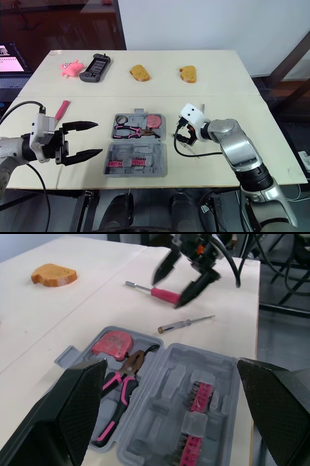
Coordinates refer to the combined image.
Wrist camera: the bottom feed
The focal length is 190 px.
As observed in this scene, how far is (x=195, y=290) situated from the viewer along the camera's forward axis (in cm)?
30.7

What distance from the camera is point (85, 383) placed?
73mm

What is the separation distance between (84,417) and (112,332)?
0.941 ft

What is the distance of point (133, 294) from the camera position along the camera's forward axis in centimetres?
47.9

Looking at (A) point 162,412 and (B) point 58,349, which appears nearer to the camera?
(A) point 162,412

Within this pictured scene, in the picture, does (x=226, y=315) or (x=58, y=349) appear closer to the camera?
(x=58, y=349)

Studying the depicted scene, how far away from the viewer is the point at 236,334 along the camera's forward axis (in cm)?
37.6

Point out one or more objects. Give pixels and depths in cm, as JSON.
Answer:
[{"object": "small screwdriver", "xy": [185, 324], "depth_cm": 39.5}]

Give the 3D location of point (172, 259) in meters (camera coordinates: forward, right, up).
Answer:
(0.330, 0.031, 0.156)

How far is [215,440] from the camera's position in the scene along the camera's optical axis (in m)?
0.23

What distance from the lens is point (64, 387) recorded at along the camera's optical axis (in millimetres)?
66

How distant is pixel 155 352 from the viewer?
1.086ft

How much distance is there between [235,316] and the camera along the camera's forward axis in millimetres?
417

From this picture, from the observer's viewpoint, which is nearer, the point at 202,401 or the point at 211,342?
the point at 202,401

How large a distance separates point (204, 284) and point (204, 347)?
11.1 cm

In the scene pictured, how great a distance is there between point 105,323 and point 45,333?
11.9cm

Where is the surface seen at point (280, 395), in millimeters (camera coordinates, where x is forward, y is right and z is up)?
(68, 45, -17)

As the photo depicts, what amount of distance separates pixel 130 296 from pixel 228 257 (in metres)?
0.26
